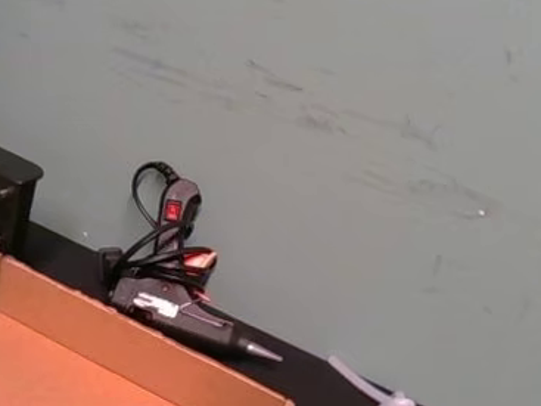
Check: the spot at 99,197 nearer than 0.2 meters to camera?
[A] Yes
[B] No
[B] No
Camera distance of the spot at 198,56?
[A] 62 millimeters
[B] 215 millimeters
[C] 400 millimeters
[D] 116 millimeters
[C] 400 millimeters
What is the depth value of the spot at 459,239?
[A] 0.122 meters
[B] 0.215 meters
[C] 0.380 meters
[C] 0.380 meters
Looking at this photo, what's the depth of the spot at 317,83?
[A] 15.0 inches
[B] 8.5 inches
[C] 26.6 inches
[A] 15.0 inches
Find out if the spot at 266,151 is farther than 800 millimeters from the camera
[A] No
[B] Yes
[A] No
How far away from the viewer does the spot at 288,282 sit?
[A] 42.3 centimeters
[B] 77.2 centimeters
[A] 42.3 centimeters
